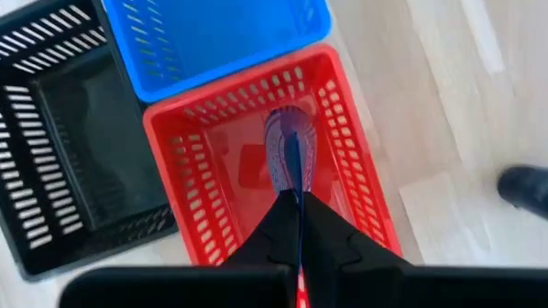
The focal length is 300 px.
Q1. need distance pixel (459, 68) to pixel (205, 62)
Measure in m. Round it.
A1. 0.18 m

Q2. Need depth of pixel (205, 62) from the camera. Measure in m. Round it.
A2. 0.21 m

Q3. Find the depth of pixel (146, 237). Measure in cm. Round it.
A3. 18 cm

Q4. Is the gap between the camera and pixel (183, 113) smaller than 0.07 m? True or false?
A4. False

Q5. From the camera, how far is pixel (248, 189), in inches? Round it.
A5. 9 in

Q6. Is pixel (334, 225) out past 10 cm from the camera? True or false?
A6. False

